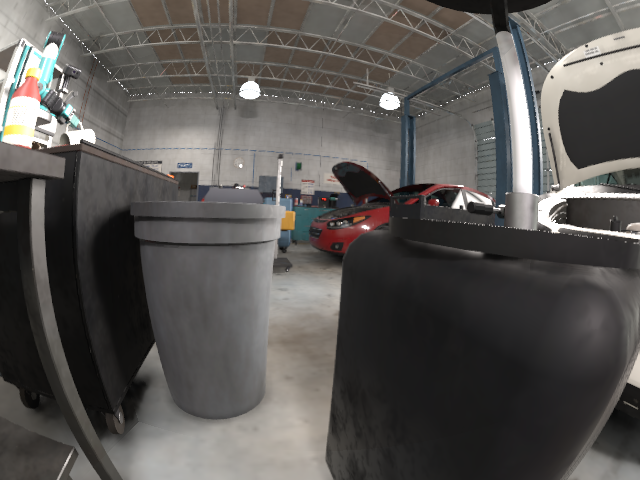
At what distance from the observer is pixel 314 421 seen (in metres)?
0.850

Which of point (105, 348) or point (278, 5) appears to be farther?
point (278, 5)

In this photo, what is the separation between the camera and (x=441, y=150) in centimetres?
917.8

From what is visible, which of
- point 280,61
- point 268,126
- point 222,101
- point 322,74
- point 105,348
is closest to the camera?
point 105,348

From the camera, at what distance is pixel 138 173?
0.842m

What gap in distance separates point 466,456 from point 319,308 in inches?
78.75

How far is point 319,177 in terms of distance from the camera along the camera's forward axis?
33.884ft

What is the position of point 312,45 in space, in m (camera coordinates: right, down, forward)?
(-0.202, -5.226, 5.907)

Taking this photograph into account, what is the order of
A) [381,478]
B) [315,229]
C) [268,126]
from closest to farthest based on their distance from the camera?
[381,478]
[315,229]
[268,126]

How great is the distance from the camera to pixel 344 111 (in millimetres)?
9465

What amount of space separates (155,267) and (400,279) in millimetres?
710

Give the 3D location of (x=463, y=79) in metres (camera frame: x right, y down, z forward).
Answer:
(4.521, -5.057, 6.568)

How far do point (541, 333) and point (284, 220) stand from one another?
10.929 ft

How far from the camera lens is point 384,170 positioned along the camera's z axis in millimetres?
11086

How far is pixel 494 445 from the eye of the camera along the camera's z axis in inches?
5.15

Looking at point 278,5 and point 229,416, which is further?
point 278,5

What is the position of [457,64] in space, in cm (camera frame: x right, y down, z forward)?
(392.6, -501.1, 582.1)

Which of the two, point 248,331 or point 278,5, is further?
point 278,5

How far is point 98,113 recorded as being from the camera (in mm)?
5825

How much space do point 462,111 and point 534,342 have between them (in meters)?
10.255

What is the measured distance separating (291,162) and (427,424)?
10.359 metres

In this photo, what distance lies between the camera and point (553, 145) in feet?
3.914

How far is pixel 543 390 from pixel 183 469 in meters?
0.916
